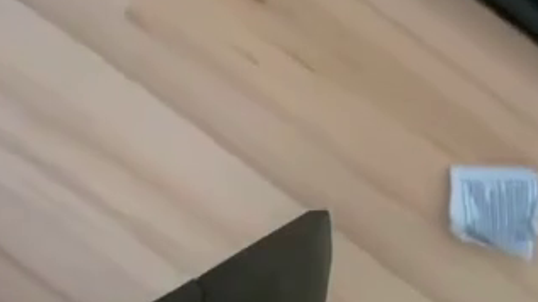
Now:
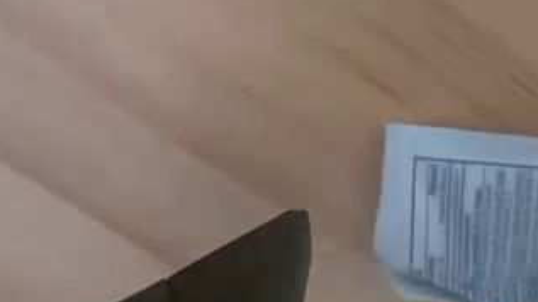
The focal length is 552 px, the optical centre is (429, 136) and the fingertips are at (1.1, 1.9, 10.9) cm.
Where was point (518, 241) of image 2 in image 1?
[509, 211]
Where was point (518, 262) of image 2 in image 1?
[510, 222]
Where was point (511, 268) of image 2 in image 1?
[507, 225]
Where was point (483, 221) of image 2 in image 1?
[494, 205]
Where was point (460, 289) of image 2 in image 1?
[487, 235]
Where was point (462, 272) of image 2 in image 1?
[487, 227]
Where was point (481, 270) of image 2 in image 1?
[495, 226]
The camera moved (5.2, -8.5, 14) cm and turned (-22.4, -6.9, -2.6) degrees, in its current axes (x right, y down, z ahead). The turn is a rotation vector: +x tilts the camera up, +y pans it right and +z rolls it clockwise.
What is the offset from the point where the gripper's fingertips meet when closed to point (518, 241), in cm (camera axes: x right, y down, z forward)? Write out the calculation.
Match in image 1: (509, 211)
Lens distortion: small
Without the rotation = (509, 211) rotated by (22.4, 6.9, 2.6) degrees = (583, -4)
Shift in y = -4 − 241 = -245 px
Pixels from centre = -4 − 136 = -140 px
Depth = (focal length × move down − pixels from centre × move ahead) / shift = (552 × (-8.5) − (-140) × 14) / (-245) = (-4692 − (-1960)) / (-245) = -2732 / (-245) = 11.2 cm
Right of the camera = (x − centre x) × depth / focal length = (518 − 429) × 11.2 / 552 = 1.8 cm
Down from the camera = (y − centre y) × depth / focal length = (241 − 136) × 11.2 / 552 = 2.1 cm
From the fingertips = (right, down, depth) − fingertips = (1.8, 2.1, 11.2) − (1.1, 1.9, 10.9) = (0.7, 0.2, 0.3) cm
Would closing now pinch that exact spot? yes
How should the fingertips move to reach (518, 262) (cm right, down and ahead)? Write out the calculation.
Match in image 1: (510, 222)
Lens distortion: small
Without the rotation = (510, 222) rotated by (22.4, 6.9, 2.6) degrees = (583, 8)
Shift in y = 8 − 262 = -254 px
Pixels from centre = 8 − 136 = -128 px
Depth = (focal length × move down − pixels from centre × move ahead) / shift = (552 × (-8.5) − (-128) × 14) / (-254) = (-4692 − (-1792)) / (-254) = -2900 / (-254) = 11.4 cm
Right of the camera = (x − centre x) × depth / focal length = (518 − 429) × 11.4 / 552 = 1.8 cm
Down from the camera = (y − centre y) × depth / focal length = (262 − 136) × 11.4 / 552 = 2.6 cm
From the fingertips = (right, down, depth) − fingertips = (1.8, 2.6, 11.4) − (1.1, 1.9, 10.9) = (0.7, 0.7, 0.5) cm
Would closing now pinch that exact spot? yes
